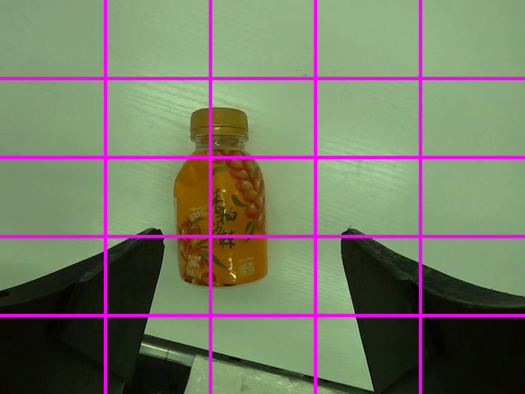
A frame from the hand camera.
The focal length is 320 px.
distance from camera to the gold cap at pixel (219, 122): 21 centimetres.
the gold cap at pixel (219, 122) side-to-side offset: Left 2 centimetres.
